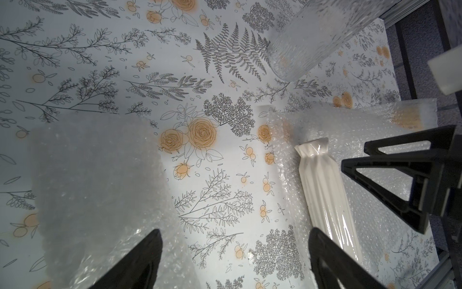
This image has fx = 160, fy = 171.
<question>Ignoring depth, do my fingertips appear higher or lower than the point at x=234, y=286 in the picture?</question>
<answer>Higher.</answer>
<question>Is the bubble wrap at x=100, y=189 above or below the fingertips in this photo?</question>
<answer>Above.</answer>
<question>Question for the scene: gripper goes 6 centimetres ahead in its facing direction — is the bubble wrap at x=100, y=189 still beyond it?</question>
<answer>No.</answer>
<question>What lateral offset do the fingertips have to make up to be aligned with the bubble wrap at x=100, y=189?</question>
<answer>Left 0.094 metres.</answer>
